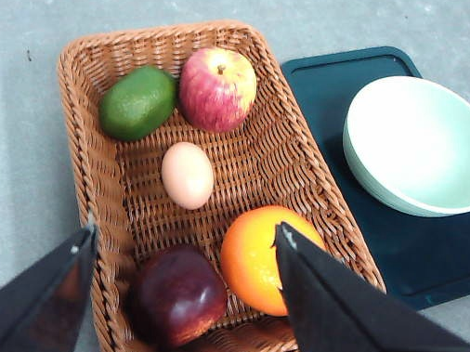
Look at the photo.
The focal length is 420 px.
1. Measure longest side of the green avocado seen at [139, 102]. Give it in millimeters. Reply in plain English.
Along its longest axis, the green avocado seen at [139, 102] measures 78 millimeters.
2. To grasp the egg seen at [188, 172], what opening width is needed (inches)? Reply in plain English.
From the image, the width of the egg seen at [188, 172] is estimated at 1.7 inches.
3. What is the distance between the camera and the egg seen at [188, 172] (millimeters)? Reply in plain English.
Seen from the camera, the egg seen at [188, 172] lies at a depth of 347 millimeters.
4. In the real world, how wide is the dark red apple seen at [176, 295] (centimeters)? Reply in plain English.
The width across the dark red apple seen at [176, 295] works out to 6.7 centimeters.
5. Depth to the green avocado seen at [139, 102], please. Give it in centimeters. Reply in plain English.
The green avocado seen at [139, 102] appears at a camera distance of 36.1 centimeters.
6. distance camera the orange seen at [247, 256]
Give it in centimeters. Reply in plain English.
From the lens, the orange seen at [247, 256] is about 30.0 centimeters away.
